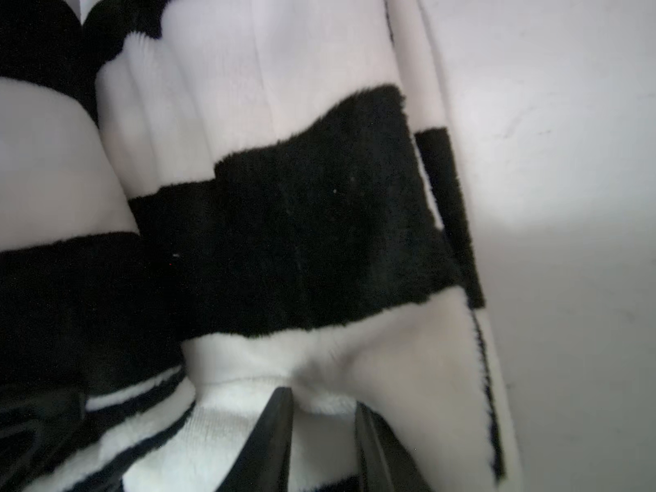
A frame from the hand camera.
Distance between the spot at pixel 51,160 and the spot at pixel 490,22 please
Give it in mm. 161 mm
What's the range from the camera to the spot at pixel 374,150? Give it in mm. Close to 91 mm.
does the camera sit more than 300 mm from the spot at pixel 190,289 nope
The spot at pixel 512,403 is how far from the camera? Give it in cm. Roughly 8.5 cm.
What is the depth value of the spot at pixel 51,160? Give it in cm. That's 9.4 cm.
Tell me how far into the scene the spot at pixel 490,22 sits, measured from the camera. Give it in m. I'd estimate 0.097 m.
